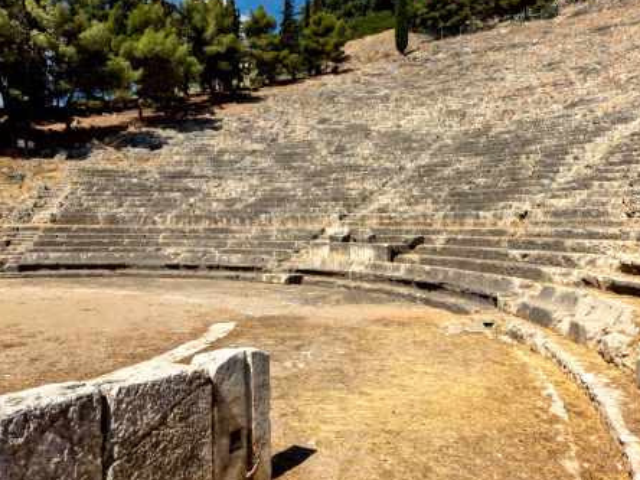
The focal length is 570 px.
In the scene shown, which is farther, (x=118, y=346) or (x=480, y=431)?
(x=118, y=346)

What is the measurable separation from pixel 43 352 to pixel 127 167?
1688 cm

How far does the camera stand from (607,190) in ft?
39.4

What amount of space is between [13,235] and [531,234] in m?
15.1

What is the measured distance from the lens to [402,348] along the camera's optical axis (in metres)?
7.09

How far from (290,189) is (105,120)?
636 inches

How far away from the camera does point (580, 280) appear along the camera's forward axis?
8.73 metres

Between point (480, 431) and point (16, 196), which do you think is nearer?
point (480, 431)

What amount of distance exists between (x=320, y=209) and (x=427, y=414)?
13081 mm

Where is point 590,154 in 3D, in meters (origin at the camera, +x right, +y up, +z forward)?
(7.05, 2.21, 14.49)

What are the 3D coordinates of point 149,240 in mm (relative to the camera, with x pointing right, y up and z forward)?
(-5178, -14, 17523)

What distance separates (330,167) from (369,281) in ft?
27.4

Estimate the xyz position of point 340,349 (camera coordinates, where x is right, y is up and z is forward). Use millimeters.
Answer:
(271, -1370, 7016)

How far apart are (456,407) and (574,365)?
5.61 ft

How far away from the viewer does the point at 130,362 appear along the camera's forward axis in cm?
637

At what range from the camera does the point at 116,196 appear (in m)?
20.2

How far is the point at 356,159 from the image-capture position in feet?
69.5

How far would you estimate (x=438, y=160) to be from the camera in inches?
736

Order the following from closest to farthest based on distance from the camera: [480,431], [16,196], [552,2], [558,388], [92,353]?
[480,431] < [558,388] < [92,353] < [16,196] < [552,2]

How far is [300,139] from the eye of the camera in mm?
24528

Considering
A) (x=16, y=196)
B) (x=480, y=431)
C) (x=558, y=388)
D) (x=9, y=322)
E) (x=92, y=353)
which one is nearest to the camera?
(x=480, y=431)

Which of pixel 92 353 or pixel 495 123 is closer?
pixel 92 353

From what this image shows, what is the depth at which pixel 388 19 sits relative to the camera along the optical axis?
56.9 meters
